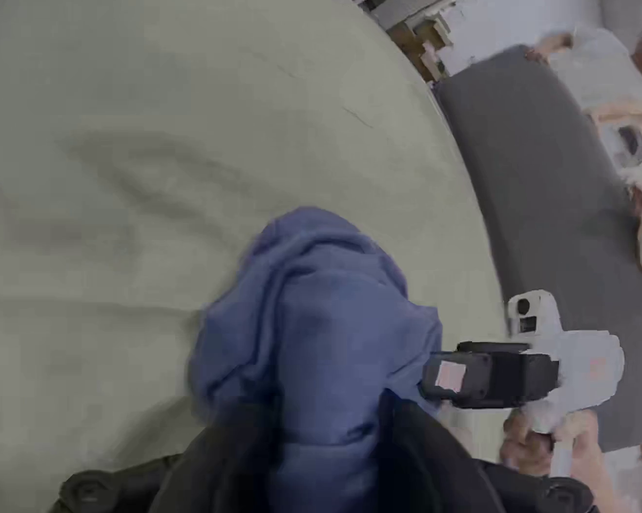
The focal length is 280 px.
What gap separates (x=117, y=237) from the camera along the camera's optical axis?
0.085 meters

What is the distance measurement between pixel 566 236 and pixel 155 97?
0.948m

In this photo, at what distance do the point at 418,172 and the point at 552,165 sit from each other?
2.321 feet

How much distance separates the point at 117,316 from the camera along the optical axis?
7.8 centimetres

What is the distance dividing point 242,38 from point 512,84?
3.742ft

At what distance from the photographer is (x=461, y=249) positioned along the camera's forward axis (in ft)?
1.421

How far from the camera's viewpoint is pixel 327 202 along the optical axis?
18.3 cm

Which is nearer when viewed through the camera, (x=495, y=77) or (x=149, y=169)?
(x=149, y=169)

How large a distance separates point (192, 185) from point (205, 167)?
13 mm

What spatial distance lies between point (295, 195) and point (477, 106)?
1130 millimetres

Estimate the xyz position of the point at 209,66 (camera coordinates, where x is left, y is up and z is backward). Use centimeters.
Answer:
(6.9, 11.7, -13.7)

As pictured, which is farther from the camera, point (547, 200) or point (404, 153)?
point (547, 200)

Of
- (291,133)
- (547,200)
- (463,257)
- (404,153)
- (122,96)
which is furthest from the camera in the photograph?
(547,200)

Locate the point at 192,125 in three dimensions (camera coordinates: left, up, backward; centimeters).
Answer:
(6.4, 6.6, -12.0)

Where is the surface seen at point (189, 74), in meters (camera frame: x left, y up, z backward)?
(0.075, 0.104, -0.125)

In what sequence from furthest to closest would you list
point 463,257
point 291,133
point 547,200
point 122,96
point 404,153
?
point 547,200
point 463,257
point 404,153
point 291,133
point 122,96

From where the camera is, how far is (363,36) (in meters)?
0.427

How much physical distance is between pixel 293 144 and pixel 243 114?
0.127ft

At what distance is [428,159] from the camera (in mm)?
433

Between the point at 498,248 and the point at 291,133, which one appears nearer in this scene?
the point at 291,133

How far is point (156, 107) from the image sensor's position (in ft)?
0.352

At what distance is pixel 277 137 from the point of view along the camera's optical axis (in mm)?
163

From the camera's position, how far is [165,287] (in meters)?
0.095
